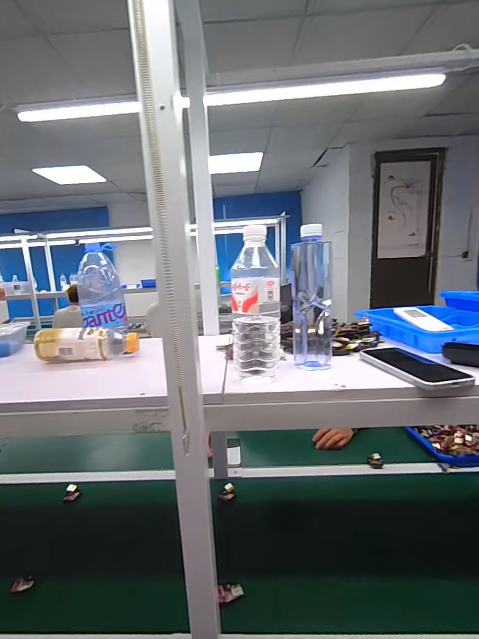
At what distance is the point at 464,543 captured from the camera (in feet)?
3.861

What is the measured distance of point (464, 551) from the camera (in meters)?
1.170

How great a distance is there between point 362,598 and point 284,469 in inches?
12.79

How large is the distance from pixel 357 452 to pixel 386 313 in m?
0.503

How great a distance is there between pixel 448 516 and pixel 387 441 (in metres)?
0.505

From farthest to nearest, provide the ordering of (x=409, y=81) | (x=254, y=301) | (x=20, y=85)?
(x=20, y=85) → (x=409, y=81) → (x=254, y=301)

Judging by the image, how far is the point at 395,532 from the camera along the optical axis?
124.7 cm

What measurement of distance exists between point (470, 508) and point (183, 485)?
50.49 inches

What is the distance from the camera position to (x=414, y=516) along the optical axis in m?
1.252

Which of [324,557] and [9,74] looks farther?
[9,74]

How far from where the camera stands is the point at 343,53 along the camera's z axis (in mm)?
1695

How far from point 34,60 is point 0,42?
0.169m

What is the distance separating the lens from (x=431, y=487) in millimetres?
1252

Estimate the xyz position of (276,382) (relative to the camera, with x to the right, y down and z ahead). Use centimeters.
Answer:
(5.4, 9.5, 48.2)

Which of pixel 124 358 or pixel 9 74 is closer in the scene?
pixel 124 358

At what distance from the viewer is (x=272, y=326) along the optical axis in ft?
1.580

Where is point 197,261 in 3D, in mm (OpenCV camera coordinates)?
(-108, -144, 823)

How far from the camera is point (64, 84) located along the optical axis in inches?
74.50

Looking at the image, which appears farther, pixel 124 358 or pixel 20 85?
pixel 20 85

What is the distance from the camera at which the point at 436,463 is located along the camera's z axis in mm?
912

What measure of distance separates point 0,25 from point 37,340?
1.987m

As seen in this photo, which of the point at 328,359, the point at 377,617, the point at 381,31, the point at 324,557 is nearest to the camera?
the point at 328,359

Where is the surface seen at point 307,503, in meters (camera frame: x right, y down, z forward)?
(0.268, 0.738, 1.279)
